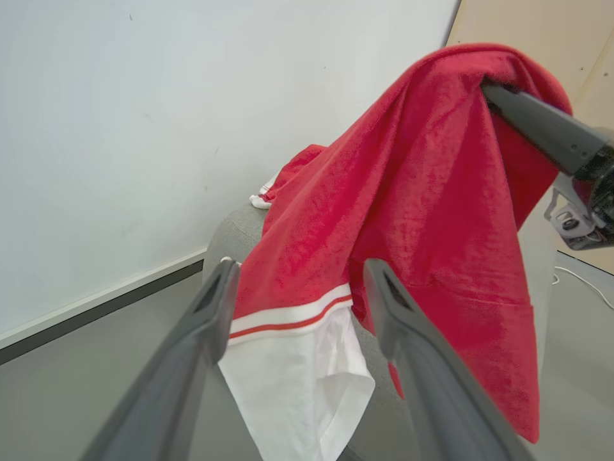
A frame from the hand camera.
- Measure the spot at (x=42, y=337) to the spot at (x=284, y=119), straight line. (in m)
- ~0.777 metres.
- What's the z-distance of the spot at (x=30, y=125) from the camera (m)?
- ~0.451 metres.
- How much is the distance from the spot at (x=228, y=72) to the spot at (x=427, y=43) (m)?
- ~1.045 metres.
